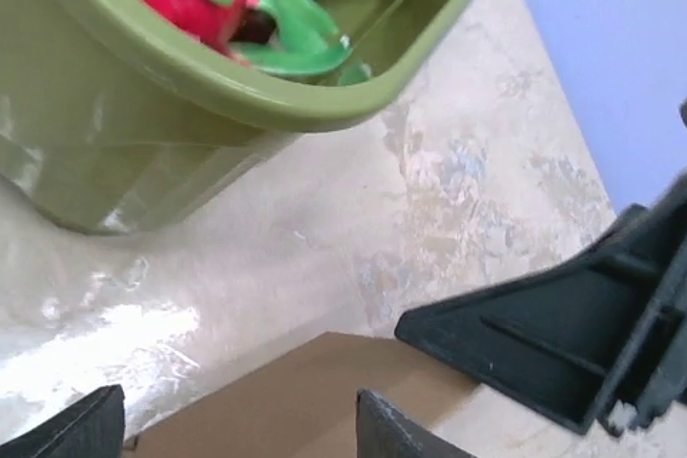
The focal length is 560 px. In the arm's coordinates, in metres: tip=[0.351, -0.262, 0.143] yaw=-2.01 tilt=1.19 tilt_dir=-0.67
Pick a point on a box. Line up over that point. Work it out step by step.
Box: at (270, 418)
Where the gripper would land: (100, 432)
Gap right in the image ≈ 0.056 m
Gap up in the image ≈ 0.004 m
Image right, in the arm's axes = (cos(yaw), sin(yaw)) = (cos(-2.01), sin(-2.01)) = (-0.425, -0.905)
Image up, in the arm's axes = (-sin(yaw), cos(yaw)) = (0.905, -0.425)
Move = gap right × image right + gap up × image up = 0.056 × (-0.425, -0.905) + 0.004 × (0.905, -0.425) = (-0.020, -0.052) m
New position = tip + move = (0.351, -0.262) + (-0.020, -0.052) = (0.331, -0.314) m
Length of the move = √((-0.020)² + (-0.052)²) = 0.056 m
Lined up before the move (within 0.02 m)? 0.056 ≥ 0.02, so no
